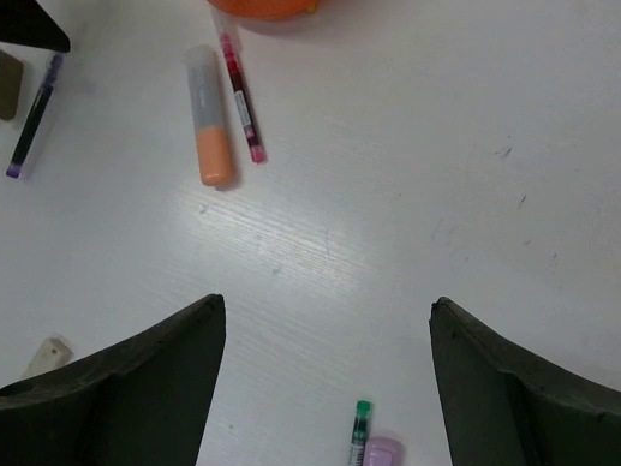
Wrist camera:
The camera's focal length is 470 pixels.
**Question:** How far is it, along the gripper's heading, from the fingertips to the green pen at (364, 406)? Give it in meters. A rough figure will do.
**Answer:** 0.05 m.

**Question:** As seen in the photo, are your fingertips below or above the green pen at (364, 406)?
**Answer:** Above.

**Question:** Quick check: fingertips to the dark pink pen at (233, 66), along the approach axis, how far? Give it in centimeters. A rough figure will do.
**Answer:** 27 cm.

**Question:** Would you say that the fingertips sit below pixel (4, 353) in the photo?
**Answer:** No.

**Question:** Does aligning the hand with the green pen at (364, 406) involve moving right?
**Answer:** Yes.

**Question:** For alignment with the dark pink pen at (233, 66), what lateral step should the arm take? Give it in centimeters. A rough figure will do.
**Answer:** 9 cm to the left.

